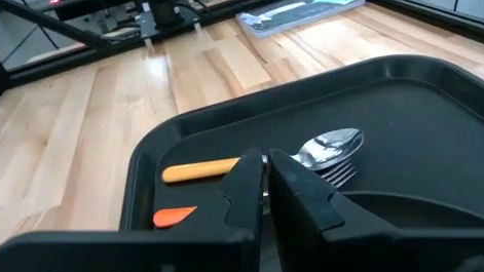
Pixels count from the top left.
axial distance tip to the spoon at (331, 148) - 6 in
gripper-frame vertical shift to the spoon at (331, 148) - down: 3 in
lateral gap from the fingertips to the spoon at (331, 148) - right: 3 in
